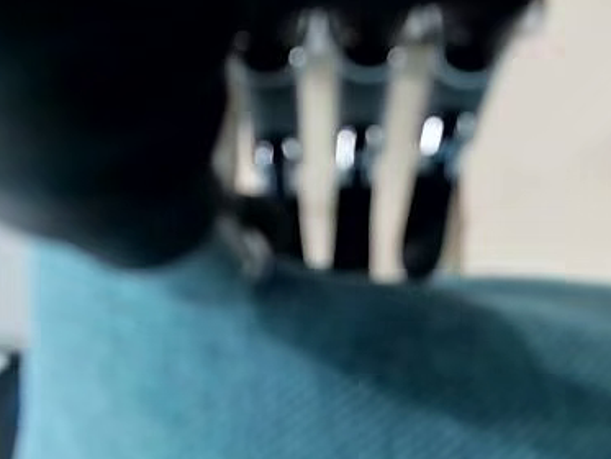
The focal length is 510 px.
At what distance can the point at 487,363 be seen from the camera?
0.08 m

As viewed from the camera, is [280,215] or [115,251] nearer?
[115,251]

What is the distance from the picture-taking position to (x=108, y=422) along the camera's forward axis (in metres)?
0.09

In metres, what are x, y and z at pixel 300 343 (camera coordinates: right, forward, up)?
(-0.001, 0.085, -0.019)

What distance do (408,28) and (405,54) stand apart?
0.051 feet

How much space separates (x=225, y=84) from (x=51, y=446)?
75 millimetres

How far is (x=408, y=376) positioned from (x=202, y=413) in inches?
1.34

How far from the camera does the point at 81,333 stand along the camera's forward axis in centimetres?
9.5

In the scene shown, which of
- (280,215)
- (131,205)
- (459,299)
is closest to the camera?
(131,205)

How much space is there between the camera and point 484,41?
0.09 metres

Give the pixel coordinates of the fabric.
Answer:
[371,456]

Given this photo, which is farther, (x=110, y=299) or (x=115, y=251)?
(x=110, y=299)

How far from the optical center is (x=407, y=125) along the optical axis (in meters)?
0.14

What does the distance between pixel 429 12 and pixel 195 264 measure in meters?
0.05

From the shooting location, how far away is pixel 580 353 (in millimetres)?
81

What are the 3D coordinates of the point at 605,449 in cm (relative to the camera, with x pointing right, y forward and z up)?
(4.5, 7.3, -3.3)

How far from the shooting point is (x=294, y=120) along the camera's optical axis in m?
0.12

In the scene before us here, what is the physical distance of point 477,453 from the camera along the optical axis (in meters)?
0.07
